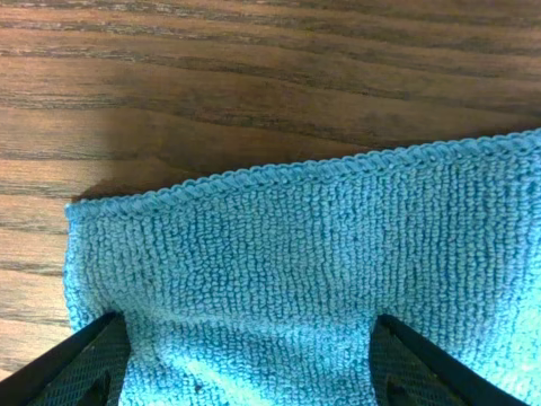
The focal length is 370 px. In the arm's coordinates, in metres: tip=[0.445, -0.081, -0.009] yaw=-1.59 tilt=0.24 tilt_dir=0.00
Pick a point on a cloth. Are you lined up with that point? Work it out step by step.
Cloth: pixel (250, 263)
Where the gripper would land: (241, 333)
Offset right in the picture: about 0.002 m
Offset up in the picture: about 0.021 m
Picture right, in the arm's axes = (cos(yaw), sin(yaw)) = (cos(-1.59), sin(-1.59)) = (-0.019, -1.000)
Picture up, in the arm's axes = (-sin(yaw), cos(yaw)) = (1.000, -0.019)
Move = offset right * picture right + offset up * picture up = 0.002 * (-0.019, -1.000) + 0.021 * (1.000, -0.019) = (0.021, -0.002) m
New position = tip + move = (0.445, -0.081) + (0.021, -0.002) = (0.466, -0.083) m
Distance to move = sqrt(0.021^2 + (-0.002)^2) = 0.021 m
Lined up (within 0.02 m)? 0.021 >= 0.02, so no
